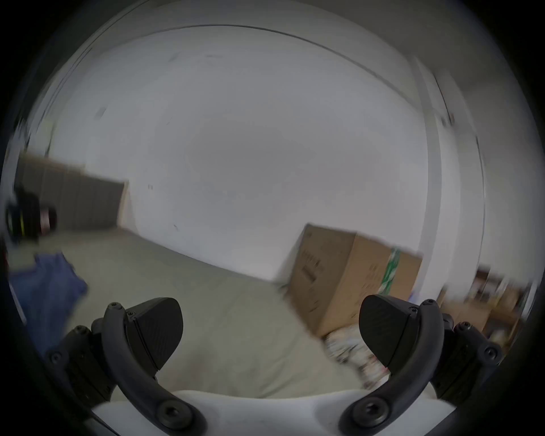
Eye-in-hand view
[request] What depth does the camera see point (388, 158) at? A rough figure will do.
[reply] Roughly 127 centimetres
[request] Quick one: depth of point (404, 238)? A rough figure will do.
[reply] Roughly 134 centimetres
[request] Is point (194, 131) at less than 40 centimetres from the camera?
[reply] No
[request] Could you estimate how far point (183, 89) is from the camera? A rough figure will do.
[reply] Roughly 100 centimetres
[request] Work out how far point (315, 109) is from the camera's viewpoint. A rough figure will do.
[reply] Roughly 116 centimetres
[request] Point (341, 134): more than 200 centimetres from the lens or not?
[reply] No
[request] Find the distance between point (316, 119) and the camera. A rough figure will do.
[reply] Roughly 117 centimetres
